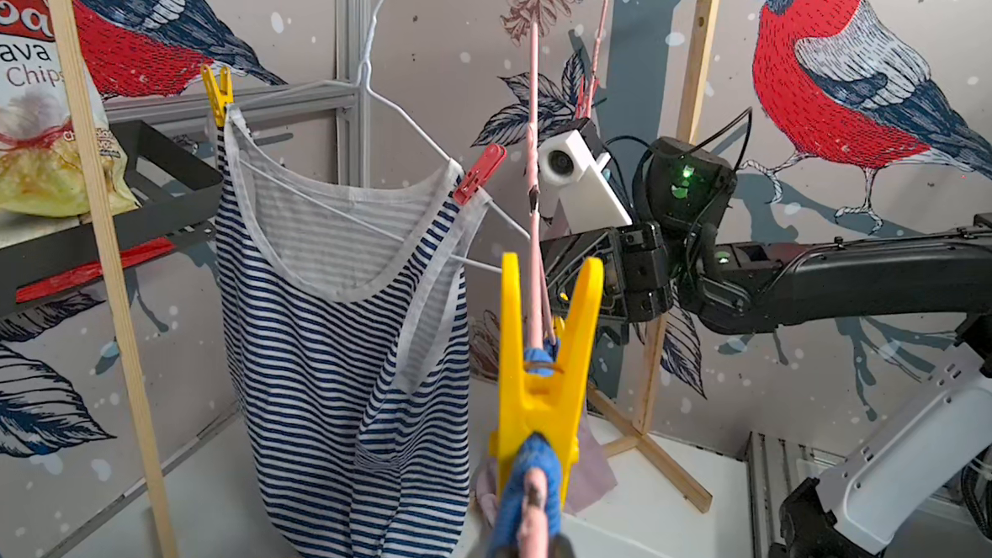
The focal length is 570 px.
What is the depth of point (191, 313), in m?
0.79
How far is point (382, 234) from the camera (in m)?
0.49
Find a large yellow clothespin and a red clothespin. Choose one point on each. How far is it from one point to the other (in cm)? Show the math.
Large yellow clothespin: pixel (540, 401), depth ~ 10.6 cm
Red clothespin: pixel (473, 180), depth ~ 44.9 cm
Offset in the image plane ~ 8.4 cm
Depth offset = 44.9 - 10.6 = 34.3 cm
Distance = sqrt(offset in the image plane**2 + depth offset**2) = sqrt(8.4**2 + 34.3**2) = 35.3 cm
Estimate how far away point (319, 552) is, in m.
0.59
